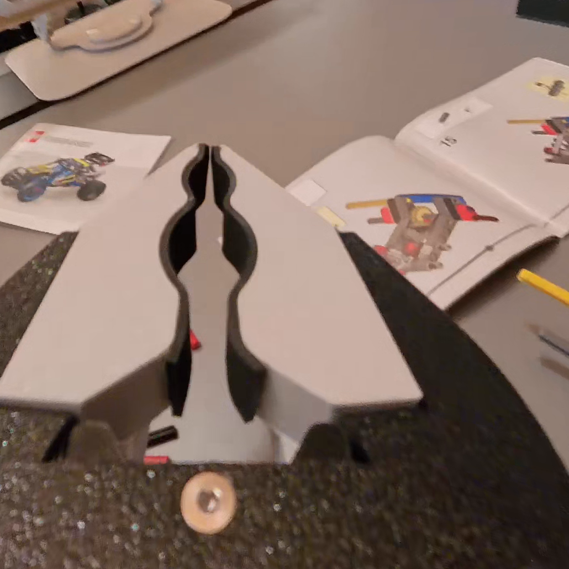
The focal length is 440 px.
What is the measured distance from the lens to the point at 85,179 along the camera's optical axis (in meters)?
0.287

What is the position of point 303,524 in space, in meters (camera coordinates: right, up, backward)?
(0.001, -0.025, -0.055)

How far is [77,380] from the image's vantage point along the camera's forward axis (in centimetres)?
6.7

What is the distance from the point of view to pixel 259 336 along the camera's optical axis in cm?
7.7

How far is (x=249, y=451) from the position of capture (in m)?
0.189

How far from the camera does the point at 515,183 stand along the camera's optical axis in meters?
0.252

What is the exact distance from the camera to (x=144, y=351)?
0.235 ft

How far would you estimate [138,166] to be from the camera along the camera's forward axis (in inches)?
11.46

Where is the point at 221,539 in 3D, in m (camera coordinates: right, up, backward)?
(-0.008, -0.026, -0.053)

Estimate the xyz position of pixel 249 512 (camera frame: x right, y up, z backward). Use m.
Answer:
(-0.005, -0.024, -0.055)

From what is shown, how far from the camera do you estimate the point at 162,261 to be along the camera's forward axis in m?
0.087

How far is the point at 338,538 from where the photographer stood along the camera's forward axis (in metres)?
0.055
